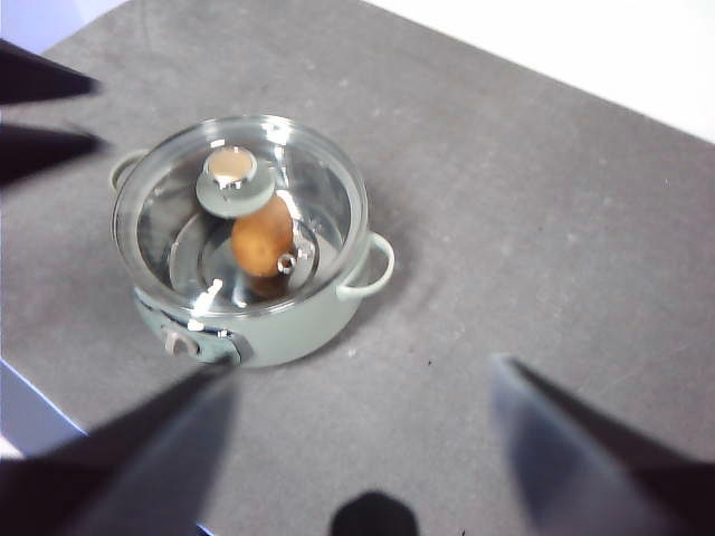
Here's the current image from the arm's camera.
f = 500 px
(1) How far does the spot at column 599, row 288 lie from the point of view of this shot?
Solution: approx. 23.8 inches
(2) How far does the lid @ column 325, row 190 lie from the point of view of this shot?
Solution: approx. 21.3 inches
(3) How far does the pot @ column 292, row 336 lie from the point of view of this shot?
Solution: approx. 18.7 inches
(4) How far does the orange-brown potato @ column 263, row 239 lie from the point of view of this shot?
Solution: approx. 19.8 inches
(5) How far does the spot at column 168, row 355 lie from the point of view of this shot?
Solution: approx. 21.5 inches
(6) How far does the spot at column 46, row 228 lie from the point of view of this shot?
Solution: approx. 24.7 inches
